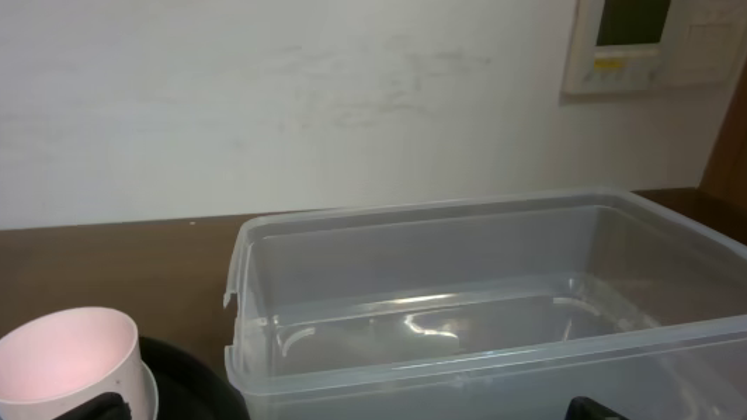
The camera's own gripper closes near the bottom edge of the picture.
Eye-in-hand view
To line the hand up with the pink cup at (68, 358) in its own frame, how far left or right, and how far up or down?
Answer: 16.3 cm to the left, 9.8 cm down.
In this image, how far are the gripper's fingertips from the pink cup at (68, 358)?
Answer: 23.8 cm.
